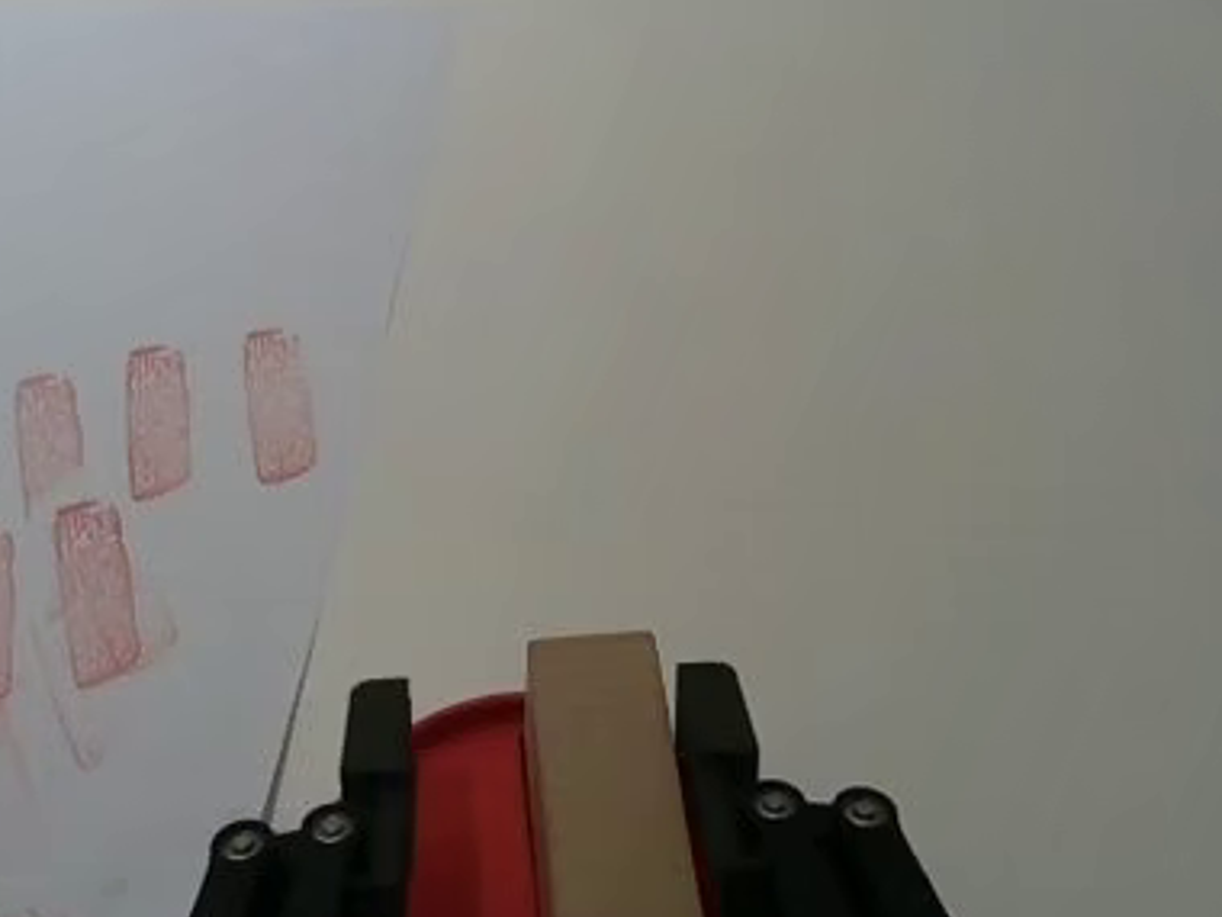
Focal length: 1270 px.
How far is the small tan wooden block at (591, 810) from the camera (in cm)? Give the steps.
Physical size ≈ 1.9 cm
Edge pixels: (530, 818), (680, 801)
Apparent size = √((680 − 530)² + (818 − 801)²) = 151 px
Depth = focal length × physical size ÷ apparent size = 1270 × 1.9 ÷ 151 = 16.0 cm
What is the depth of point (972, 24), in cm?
32.1
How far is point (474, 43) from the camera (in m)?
0.332
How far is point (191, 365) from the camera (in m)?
0.271
